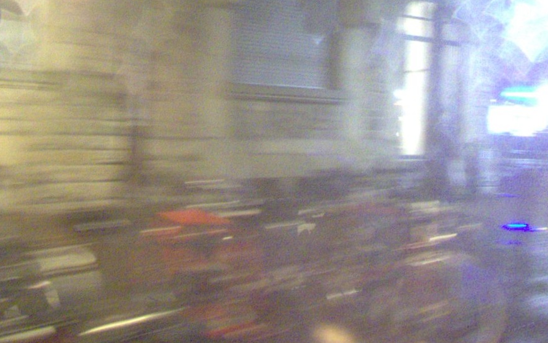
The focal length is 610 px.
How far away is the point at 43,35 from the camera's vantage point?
7002mm

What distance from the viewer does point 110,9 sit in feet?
24.6

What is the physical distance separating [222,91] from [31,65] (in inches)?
111

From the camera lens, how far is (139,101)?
791cm

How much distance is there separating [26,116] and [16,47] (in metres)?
0.86

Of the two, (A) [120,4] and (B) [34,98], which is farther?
(A) [120,4]

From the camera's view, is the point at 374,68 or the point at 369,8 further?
the point at 374,68

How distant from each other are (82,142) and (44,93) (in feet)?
2.56

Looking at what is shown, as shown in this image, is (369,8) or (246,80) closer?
(246,80)

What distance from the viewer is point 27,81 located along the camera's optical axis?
666 centimetres

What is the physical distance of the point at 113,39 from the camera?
24.8 feet

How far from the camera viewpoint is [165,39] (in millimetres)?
8148

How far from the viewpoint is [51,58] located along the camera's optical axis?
6.95 m

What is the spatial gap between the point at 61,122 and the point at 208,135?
2.27 m

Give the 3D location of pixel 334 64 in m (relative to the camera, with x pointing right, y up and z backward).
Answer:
(0.97, 1.70, -10.33)

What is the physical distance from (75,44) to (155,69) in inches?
50.0

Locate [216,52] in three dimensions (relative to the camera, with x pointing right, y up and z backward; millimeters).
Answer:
(-825, 1630, -8664)

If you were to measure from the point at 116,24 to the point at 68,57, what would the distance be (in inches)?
31.9

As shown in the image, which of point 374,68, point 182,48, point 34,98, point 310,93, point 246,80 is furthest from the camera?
point 374,68

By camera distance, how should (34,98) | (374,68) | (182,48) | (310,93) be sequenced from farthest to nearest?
(374,68), (310,93), (182,48), (34,98)

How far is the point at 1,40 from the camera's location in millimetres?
6754

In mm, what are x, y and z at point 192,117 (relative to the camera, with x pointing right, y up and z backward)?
(-1152, 717, -8515)

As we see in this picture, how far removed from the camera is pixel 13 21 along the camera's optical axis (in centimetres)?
681
